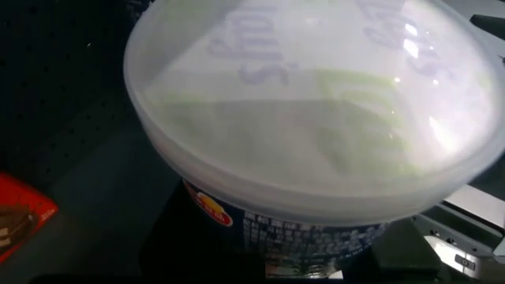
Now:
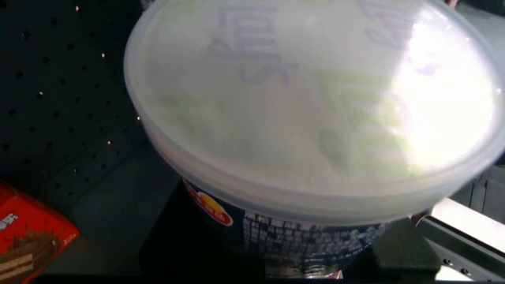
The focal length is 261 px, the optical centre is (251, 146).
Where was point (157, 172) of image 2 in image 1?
[139, 148]
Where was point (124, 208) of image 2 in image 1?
[104, 184]
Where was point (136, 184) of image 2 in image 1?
[117, 160]
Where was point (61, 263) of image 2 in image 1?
[40, 238]
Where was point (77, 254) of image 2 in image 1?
[57, 230]
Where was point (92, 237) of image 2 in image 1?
[72, 213]
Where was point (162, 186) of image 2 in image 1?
[144, 162]
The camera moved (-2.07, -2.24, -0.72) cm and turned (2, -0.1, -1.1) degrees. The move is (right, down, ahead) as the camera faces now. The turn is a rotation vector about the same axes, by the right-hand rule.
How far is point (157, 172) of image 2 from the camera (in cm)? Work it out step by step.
In image 1: (139, 148)
Lens distortion: small
Without the rotation = (139, 148) rotated by (-2, 0.1, 1.1) degrees = (139, 155)
Disparity in x = 139 - 157 = -18 px
Pixels from centre = 139 - 251 = -112 px
Depth = (focal length · move right - pixels from centre · move ahead) / disparity = (261 · (-2.07) - (-112) · (-0.72)) / (-18) = (-540.27 - 80.64) / (-18) = -620.91 / (-18) = 34.5 cm
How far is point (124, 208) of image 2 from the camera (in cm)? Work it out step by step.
In image 1: (104, 184)
Lens distortion: small
Without the rotation = (104, 184) rotated by (-2, 0.1, 1.1) degrees = (103, 190)
Disparity in x = 103 - 124 = -21 px
Pixels from centre = 103 - 251 = -148 px
Depth = (focal length · move right - pixels from centre · move ahead) / disparity = (261 · (-2.07) - (-148) · (-0.72)) / (-21) = (-540.27 - 106.56) / (-21) = -646.83 / (-21) = 30.8 cm
